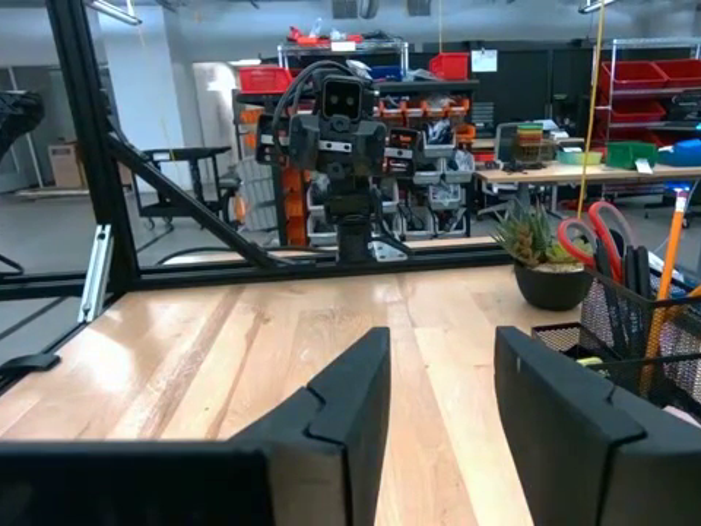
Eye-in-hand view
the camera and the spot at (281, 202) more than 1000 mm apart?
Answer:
yes
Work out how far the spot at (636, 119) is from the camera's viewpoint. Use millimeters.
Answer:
4001
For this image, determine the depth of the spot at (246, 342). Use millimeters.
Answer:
557
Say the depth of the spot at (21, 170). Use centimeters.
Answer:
448.3
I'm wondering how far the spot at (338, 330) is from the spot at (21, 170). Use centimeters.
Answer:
497.2
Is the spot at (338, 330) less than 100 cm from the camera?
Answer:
yes
